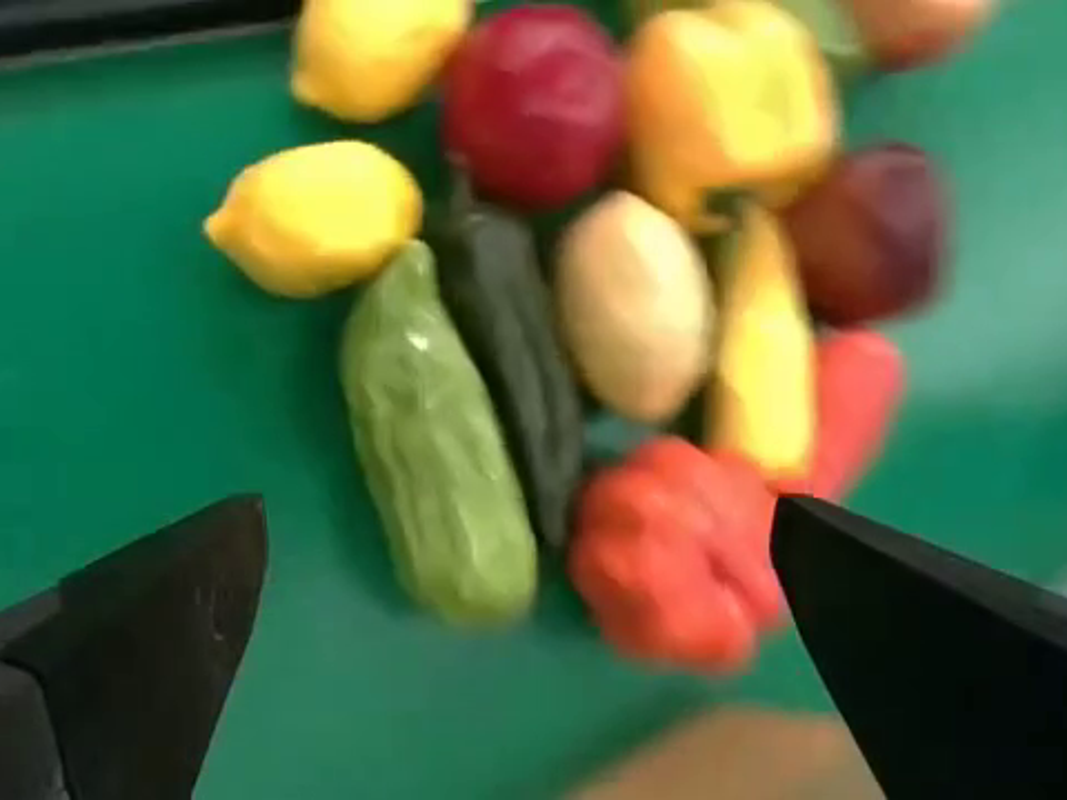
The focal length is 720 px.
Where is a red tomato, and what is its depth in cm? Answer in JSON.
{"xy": [676, 552], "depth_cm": 23.8}
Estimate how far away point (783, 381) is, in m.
0.28
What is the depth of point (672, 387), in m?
0.26
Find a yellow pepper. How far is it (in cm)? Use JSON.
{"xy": [723, 94], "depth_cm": 24.8}
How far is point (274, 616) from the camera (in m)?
0.25
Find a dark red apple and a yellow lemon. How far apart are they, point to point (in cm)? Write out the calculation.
Dark red apple: at (530, 101), depth ≈ 24.0 cm
Yellow lemon: at (312, 216), depth ≈ 22.5 cm
Difference across the image ≈ 8.2 cm
Depth difference = 24.0 − 22.5 = 1.5 cm
Distance = √(difference across the image² + depth difference²) = √(8.2² + 1.5²) = 8.3 cm
